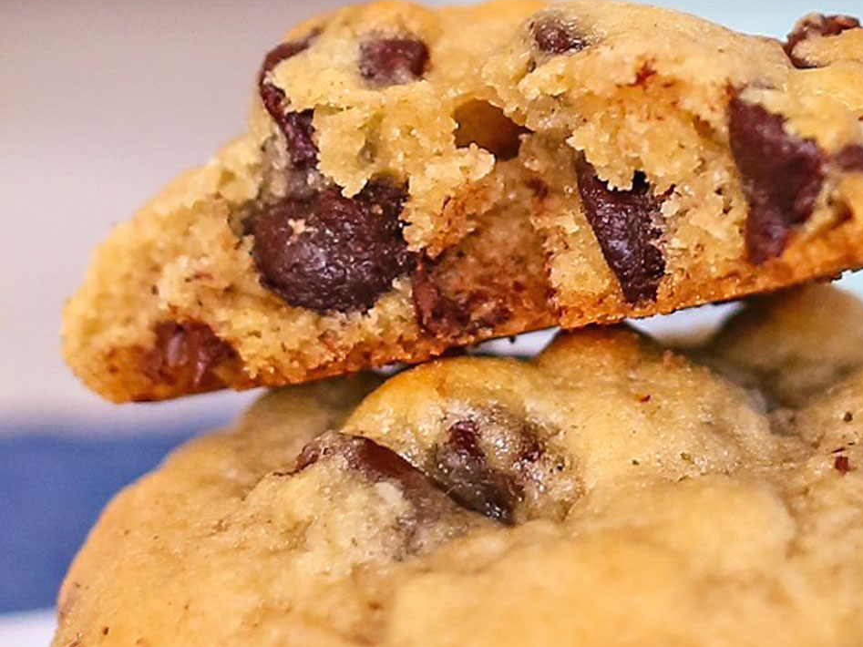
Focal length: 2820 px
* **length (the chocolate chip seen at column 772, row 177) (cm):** 1.1
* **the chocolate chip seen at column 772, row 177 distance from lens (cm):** 19.5
